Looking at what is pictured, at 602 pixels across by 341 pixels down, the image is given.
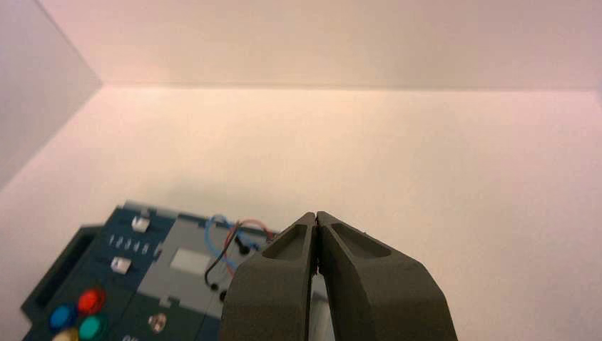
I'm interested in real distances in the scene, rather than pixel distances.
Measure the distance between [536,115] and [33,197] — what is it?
0.980 meters

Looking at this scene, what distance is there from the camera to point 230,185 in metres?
0.545

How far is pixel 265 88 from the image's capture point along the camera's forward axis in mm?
708

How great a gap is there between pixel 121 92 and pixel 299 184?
618 millimetres

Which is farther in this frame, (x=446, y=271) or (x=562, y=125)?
(x=562, y=125)

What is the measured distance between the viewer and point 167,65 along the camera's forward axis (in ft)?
2.423

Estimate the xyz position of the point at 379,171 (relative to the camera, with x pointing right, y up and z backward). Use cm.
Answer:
(13.1, -0.2, -50.7)

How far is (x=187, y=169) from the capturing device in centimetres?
59.0

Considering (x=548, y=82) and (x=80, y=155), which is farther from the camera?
(x=80, y=155)

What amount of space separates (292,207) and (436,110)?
1.072ft

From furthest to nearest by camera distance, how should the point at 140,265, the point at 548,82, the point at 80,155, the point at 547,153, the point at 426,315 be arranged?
the point at 80,155 > the point at 548,82 > the point at 547,153 > the point at 140,265 > the point at 426,315

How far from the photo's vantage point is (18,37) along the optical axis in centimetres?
66.0

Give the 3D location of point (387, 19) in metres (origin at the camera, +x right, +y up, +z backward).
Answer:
(0.151, 0.264, -0.525)

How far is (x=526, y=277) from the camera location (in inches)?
14.66

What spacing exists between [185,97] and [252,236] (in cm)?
50.7

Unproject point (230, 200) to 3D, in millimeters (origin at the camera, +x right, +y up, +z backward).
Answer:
(-122, -52, -524)

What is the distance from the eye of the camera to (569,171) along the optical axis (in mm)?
447

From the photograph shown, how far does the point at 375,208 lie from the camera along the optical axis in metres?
0.466

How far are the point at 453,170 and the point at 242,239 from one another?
346mm

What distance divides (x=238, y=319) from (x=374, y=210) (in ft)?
1.363

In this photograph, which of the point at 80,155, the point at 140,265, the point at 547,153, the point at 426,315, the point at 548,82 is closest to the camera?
the point at 426,315

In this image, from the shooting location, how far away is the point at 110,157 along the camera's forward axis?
656 millimetres

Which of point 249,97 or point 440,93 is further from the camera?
point 249,97
